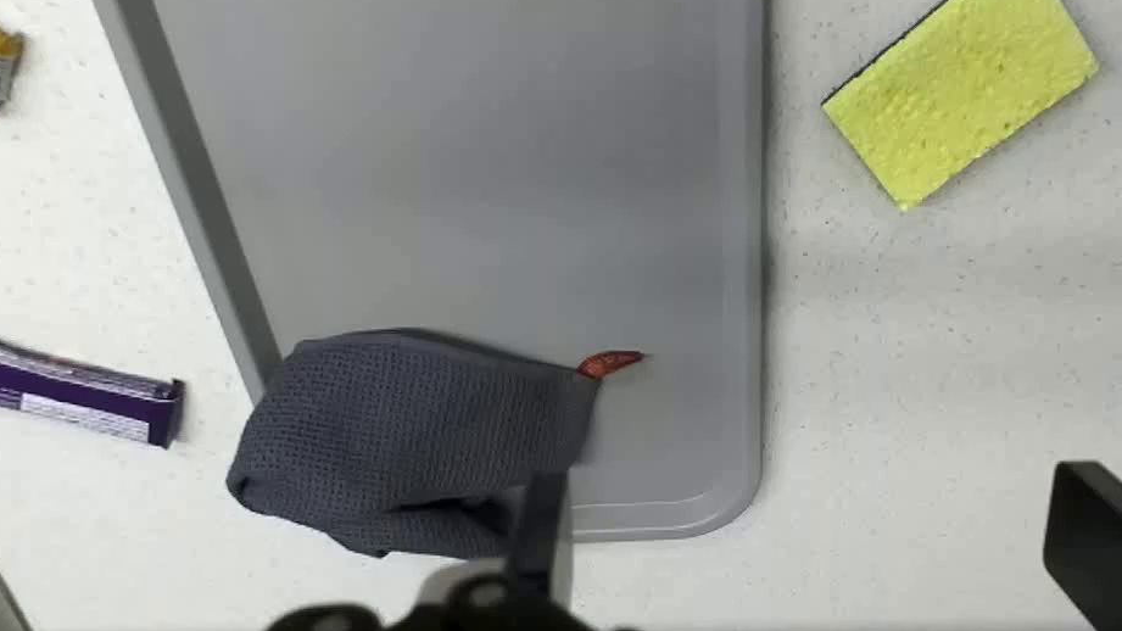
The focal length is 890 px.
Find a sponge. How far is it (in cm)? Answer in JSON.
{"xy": [994, 56], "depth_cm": 41.9}
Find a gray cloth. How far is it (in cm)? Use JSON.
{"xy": [409, 422], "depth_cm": 50.3}
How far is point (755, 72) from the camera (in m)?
0.423
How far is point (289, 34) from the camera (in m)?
0.427
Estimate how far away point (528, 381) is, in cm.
52.2
